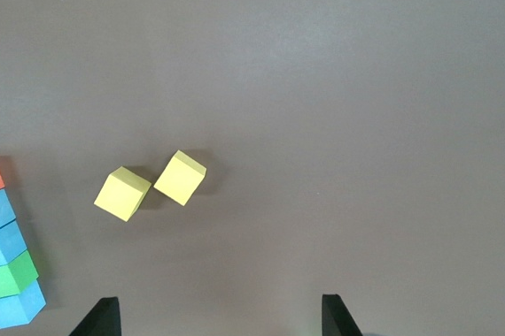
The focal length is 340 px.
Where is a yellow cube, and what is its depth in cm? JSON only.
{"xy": [124, 189], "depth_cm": 56.4}
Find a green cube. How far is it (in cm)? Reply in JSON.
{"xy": [8, 279], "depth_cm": 60.5}
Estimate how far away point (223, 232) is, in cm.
65.1
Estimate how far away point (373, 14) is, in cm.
55.5
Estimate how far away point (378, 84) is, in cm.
58.3
